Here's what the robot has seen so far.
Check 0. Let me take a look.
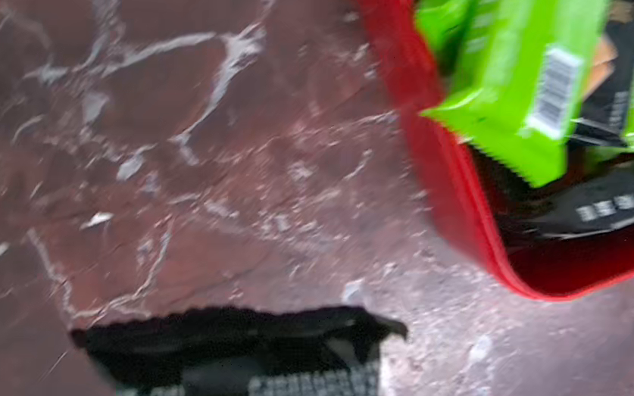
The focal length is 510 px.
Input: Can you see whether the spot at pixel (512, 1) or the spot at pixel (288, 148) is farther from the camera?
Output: The spot at pixel (288, 148) is farther.
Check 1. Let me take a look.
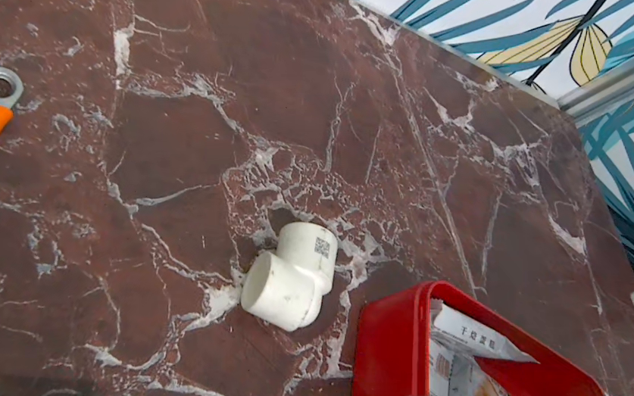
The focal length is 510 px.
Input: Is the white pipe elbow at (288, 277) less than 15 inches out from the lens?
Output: Yes.
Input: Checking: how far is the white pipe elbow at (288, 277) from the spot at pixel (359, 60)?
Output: About 10.0 inches.
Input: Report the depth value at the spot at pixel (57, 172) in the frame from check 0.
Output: Roughly 8.9 inches.
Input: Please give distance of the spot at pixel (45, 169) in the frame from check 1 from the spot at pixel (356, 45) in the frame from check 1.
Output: approx 12.7 inches
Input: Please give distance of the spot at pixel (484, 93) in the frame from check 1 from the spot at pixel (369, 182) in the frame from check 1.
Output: Close to 10.6 inches.
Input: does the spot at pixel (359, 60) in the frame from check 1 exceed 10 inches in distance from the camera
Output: Yes.
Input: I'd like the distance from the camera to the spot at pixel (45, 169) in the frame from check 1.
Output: Somewhere near 10.2 inches.
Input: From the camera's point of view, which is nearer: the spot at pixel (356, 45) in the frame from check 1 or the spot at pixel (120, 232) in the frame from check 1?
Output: The spot at pixel (120, 232) in the frame from check 1 is nearer the lens.
